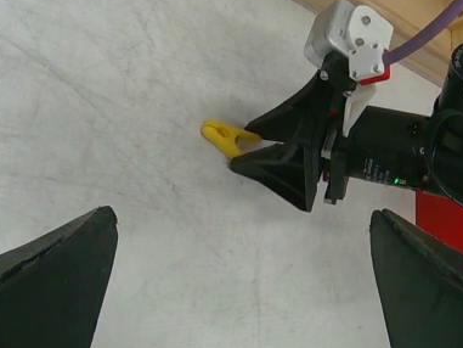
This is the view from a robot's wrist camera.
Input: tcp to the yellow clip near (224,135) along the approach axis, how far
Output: Roughly 0.197 m ahead of the tips.
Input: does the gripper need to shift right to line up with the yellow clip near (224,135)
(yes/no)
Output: No
